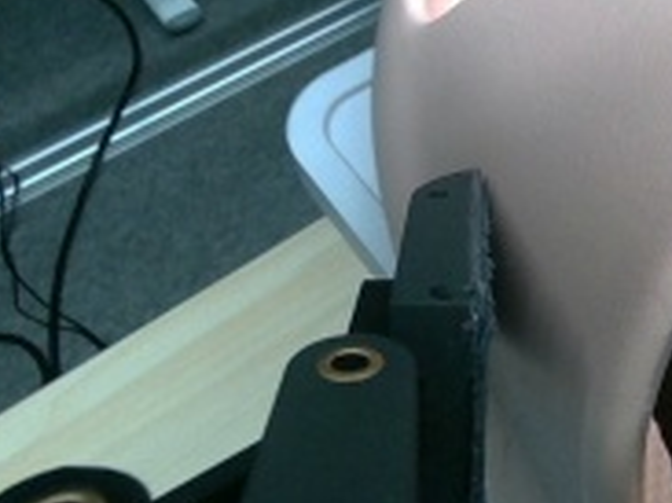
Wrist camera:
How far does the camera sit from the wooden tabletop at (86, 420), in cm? ~39.4cm
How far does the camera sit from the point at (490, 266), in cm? ~9.7cm
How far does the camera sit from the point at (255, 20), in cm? ~147.9cm
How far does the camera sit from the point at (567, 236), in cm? ~8.9cm
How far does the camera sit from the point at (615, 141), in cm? ~8.7cm
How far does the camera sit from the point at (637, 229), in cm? ~8.0cm
